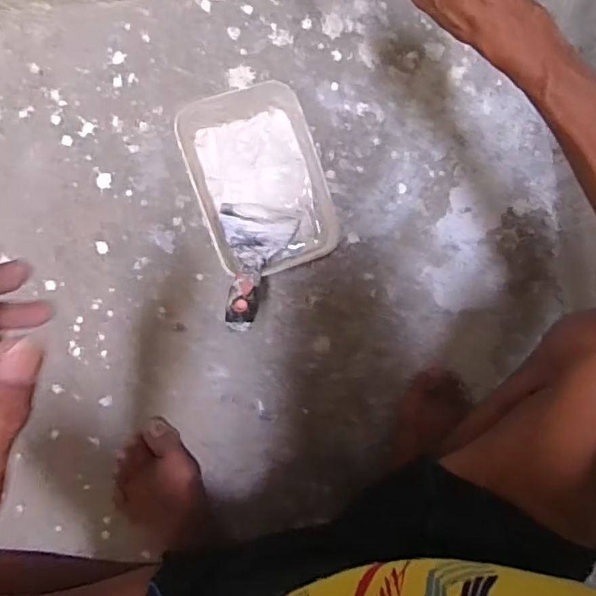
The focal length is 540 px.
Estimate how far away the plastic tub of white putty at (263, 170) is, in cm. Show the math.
Opposite edges: (227, 91), (288, 268)
True size parallel to the image plane ~ 21.7 cm
Size in the image = sqrt((288 - 227)**2 + (268 - 91)**2) = 187 px
Depth = focal length * true size / size in the image = 540 * 21.7 / 187 = 62.7 cm
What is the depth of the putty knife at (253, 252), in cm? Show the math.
Opposite edges: (244, 203), (244, 330)
True size parallel to the image plane ~ 13.9 cm
Size in the image = 330 - 203 = 127 px
Depth = focal length * true size / size in the image = 540 * 13.9 / 127 = 59.1 cm
